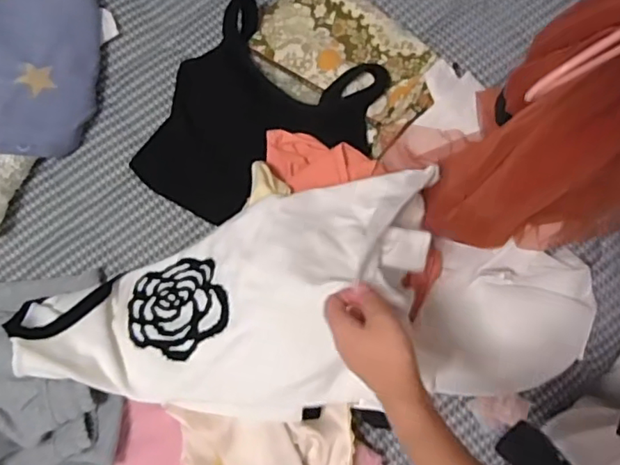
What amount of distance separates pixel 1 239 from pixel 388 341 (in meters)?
0.555

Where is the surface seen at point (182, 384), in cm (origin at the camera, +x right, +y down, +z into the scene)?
(-14.8, 17.6, 64.6)

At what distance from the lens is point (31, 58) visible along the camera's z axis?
0.701 m

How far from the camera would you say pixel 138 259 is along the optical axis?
73.4cm

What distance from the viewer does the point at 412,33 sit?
2.634 ft

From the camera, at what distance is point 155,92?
0.776 m

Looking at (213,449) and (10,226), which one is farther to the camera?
(10,226)

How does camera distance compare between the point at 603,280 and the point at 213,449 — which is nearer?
the point at 213,449

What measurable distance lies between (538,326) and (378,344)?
0.290 m

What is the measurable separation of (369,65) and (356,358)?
16.20 inches

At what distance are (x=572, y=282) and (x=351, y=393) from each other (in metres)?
0.300

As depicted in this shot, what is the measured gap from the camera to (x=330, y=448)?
0.665 meters

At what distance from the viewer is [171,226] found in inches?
29.43

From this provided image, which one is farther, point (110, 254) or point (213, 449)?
point (110, 254)

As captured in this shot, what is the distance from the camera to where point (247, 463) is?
0.653 m

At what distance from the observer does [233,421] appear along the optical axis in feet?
2.164

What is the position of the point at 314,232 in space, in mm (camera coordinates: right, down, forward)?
(5, 0, 649)

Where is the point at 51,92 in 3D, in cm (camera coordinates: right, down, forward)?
(-34.3, -18.5, 70.4)

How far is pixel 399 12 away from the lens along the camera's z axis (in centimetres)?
81.0

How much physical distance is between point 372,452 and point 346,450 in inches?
1.52

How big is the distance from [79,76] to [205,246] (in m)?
0.297
